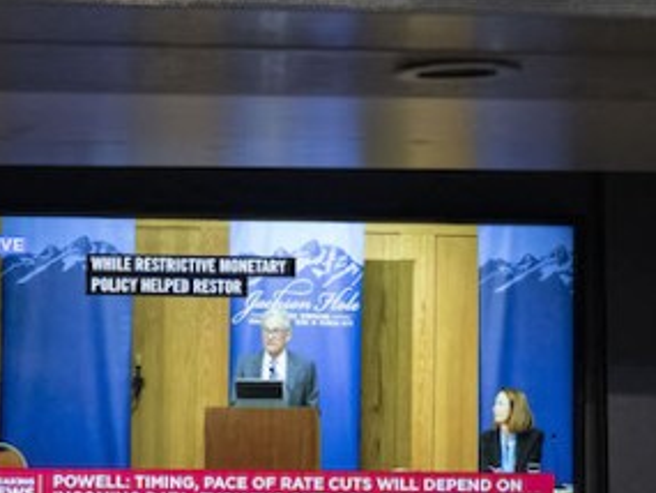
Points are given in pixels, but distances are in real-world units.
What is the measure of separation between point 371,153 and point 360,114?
0.57 metres

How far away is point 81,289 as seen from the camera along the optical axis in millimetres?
4962

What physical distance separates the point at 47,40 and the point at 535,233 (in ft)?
6.61

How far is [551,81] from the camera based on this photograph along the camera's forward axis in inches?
148

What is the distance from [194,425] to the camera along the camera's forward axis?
499cm

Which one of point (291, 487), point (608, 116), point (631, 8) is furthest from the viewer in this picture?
point (291, 487)

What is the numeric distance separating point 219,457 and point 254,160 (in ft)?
2.12

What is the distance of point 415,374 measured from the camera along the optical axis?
507cm

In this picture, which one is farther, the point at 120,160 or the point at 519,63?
the point at 120,160

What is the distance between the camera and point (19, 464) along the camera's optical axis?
16.2 ft

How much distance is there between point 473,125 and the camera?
4.26 metres

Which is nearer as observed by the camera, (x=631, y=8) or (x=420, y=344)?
(x=631, y=8)

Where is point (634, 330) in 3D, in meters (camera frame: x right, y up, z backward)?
(0.65, -0.18, -5.32)

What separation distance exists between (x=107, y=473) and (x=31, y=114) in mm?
1087

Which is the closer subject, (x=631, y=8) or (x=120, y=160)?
(x=631, y=8)

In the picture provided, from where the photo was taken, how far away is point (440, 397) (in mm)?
5072

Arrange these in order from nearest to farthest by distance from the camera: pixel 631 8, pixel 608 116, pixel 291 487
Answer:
pixel 631 8 < pixel 608 116 < pixel 291 487

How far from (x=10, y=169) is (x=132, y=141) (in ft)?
2.24

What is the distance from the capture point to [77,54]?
11.4 feet

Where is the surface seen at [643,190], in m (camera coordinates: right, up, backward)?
(0.68, 0.12, -5.37)

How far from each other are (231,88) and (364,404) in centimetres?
137

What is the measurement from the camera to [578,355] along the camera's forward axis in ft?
17.0

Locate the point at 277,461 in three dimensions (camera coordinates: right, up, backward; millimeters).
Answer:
(-102, -431, -5002)
